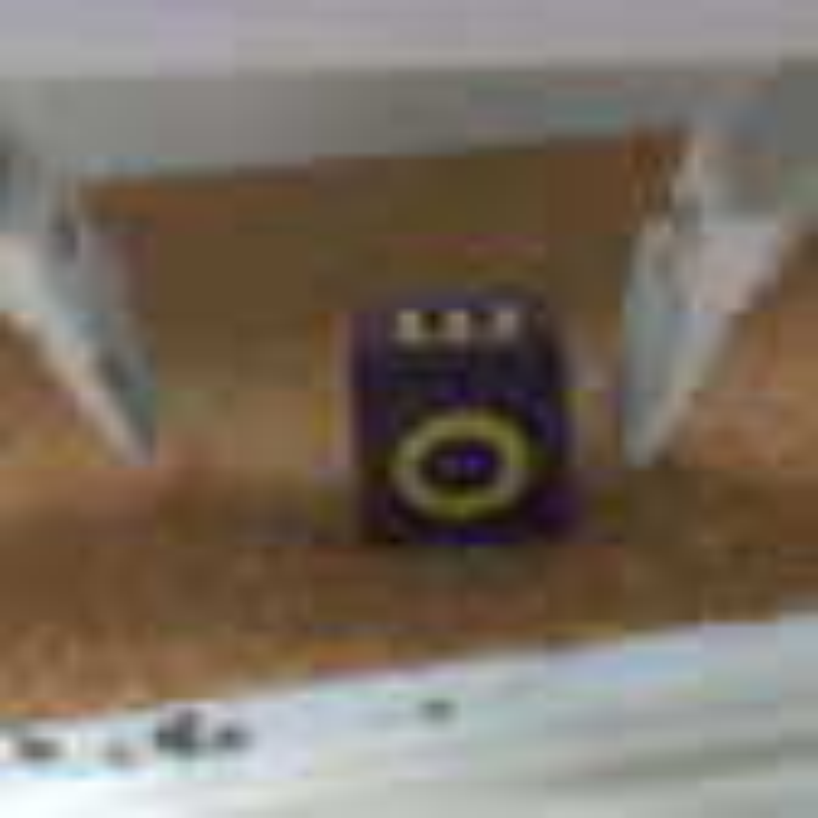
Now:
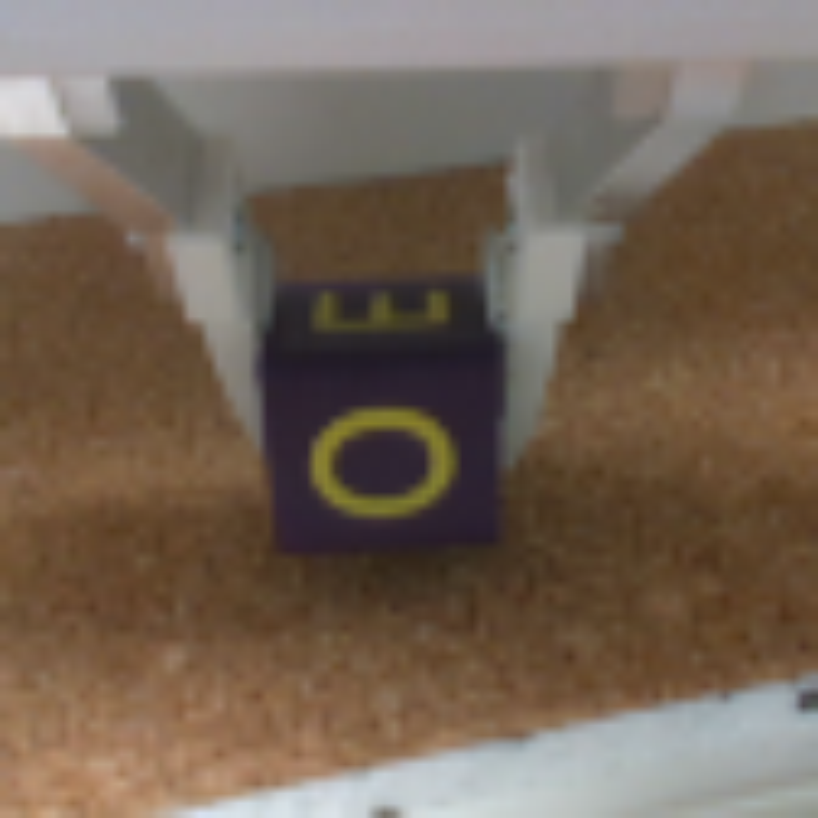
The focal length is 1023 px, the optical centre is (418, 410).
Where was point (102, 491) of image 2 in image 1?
[177, 423]
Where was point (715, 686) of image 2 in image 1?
[753, 608]
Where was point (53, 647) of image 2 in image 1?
[136, 552]
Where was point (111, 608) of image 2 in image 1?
[188, 522]
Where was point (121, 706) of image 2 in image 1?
[199, 602]
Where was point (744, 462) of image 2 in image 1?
[788, 419]
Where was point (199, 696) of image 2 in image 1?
[270, 598]
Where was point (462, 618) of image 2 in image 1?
[514, 543]
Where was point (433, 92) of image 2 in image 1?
[496, 71]
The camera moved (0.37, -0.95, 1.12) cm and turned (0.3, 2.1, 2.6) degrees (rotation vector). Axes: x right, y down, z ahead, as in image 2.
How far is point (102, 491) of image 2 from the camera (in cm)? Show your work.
Same point in image 1: (177, 423)
Lens distortion: small
With the camera's turn undone = (177, 423) rotated by (-0.3, -2.1, -2.6) degrees = (138, 440)
Parallax in y = 440 - 491 = -51 px
Pixels from centre = 440 - 410 = 30 px
Depth = (focal length · move down - pixels from centre · move ahead) / parallax = (1023 · (-0.95) - 30 · 1.12) / (-51) = (-971.85 - 33.6) / (-51) = -1005.45 / (-51) = 19.7 cm
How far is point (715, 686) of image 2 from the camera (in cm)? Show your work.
Same point in image 1: (753, 608)
Lens distortion: small
With the camera's turn undone = (753, 608) rotated by (-0.3, -2.1, -2.6) degrees = (721, 597)
Parallax in y = 597 - 686 = -89 px
Pixels from centre = 597 - 410 = 187 px
Depth = (focal length · move down - pixels from centre · move ahead) / parallax = (1023 · (-0.95) - 187 · 1.12) / (-89) = (-971.85 - 209.44) / (-89) = -1181.29 / (-89) = 13.3 cm
